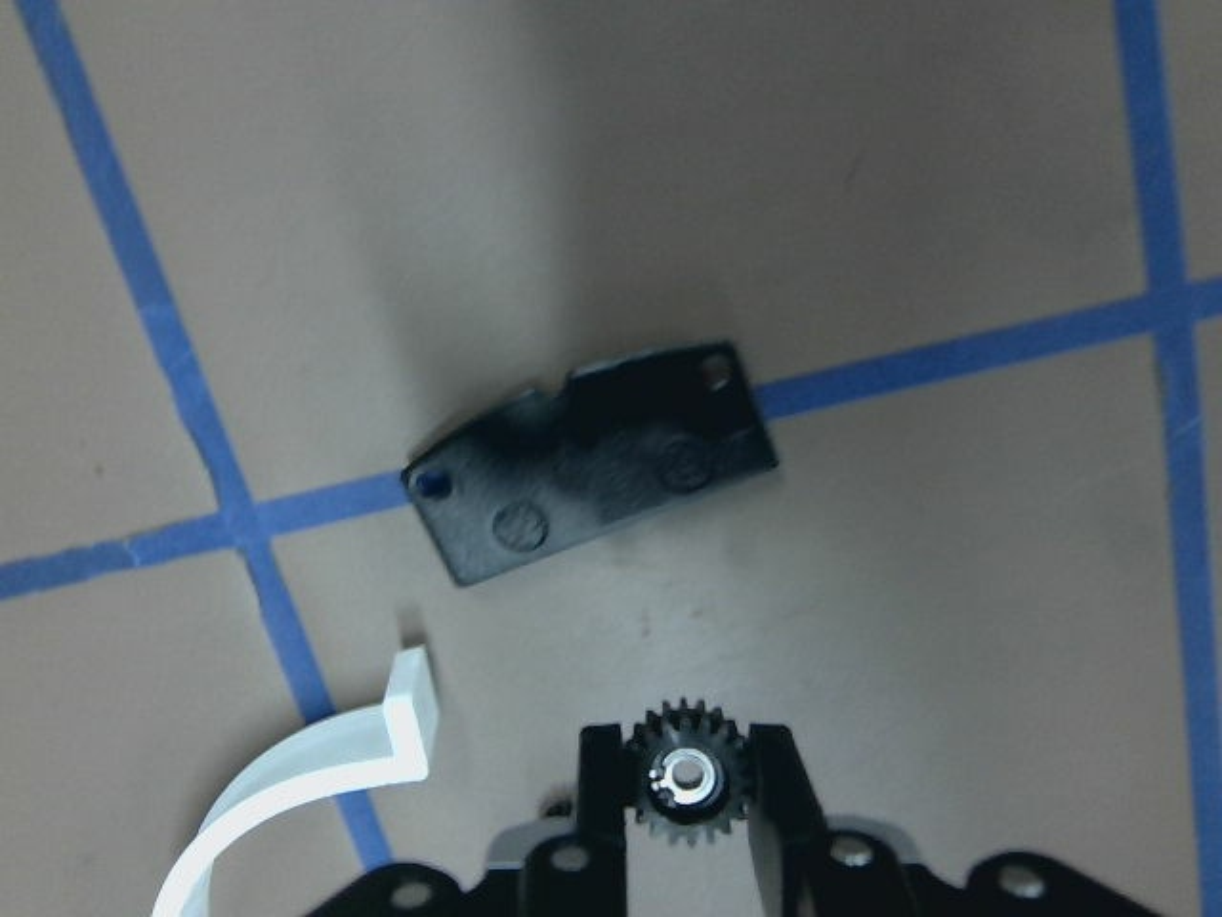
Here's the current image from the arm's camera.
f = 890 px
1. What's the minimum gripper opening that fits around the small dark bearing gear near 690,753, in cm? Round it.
Roughly 2 cm.
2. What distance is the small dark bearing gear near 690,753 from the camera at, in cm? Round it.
Roughly 15 cm.
